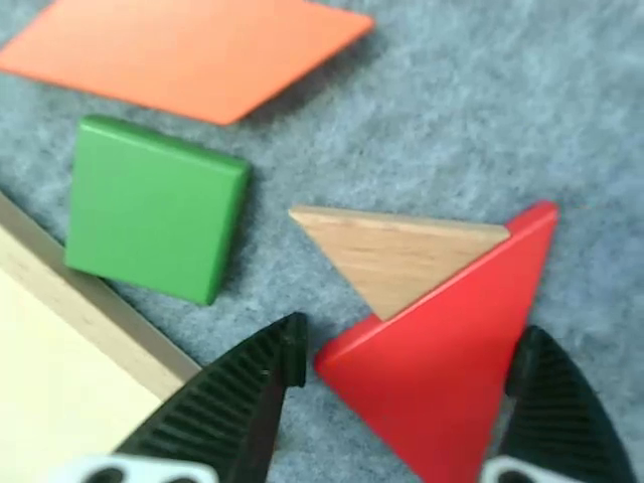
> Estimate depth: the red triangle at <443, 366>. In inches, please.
~4.5 in
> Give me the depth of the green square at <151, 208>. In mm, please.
~101 mm
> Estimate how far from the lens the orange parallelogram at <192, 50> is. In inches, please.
~3.5 in
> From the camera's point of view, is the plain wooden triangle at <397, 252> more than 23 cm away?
Nope
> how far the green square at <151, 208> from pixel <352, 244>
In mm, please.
~45 mm
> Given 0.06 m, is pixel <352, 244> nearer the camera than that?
Nope
